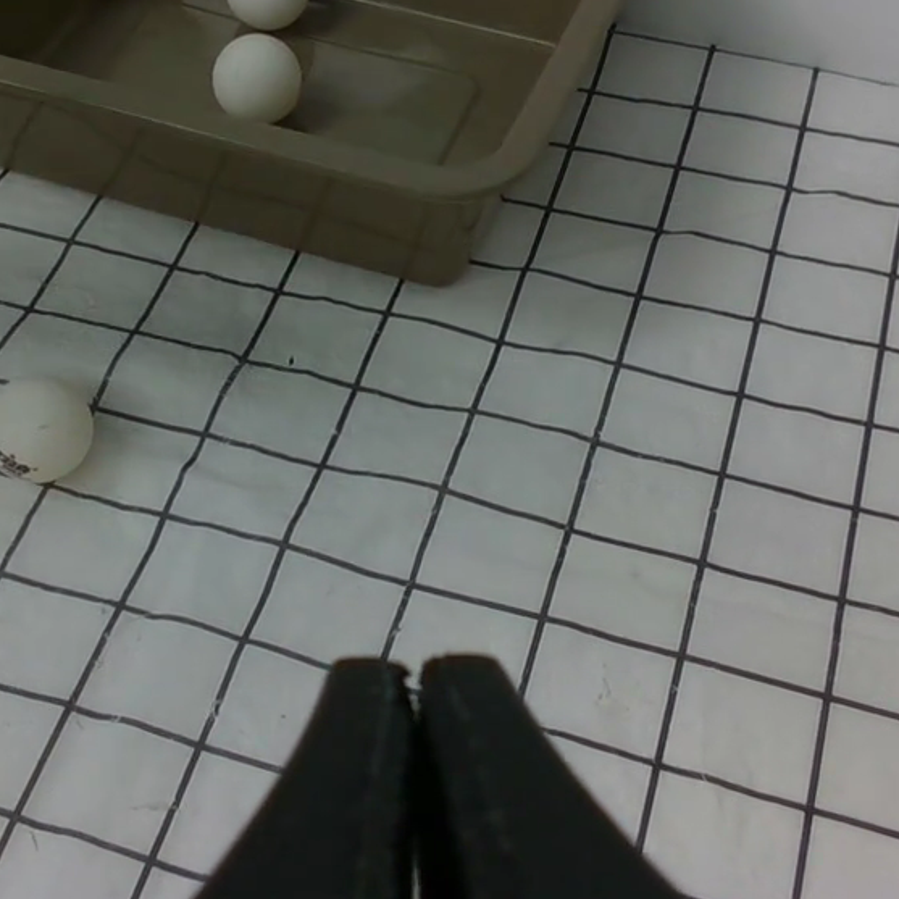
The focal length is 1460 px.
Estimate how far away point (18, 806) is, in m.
0.469
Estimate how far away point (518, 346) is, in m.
0.582
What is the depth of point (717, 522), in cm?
52.7
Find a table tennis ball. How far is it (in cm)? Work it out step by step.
Pixel: (34, 420)
Edges: (37, 380), (37, 481)
Size in pixels = 481 - 380 = 101 px
Physical size ≈ 3.7 cm
Depth = focal length · physical size / size in pixels = 1460 · 3.7 / 101 = 53.5 cm
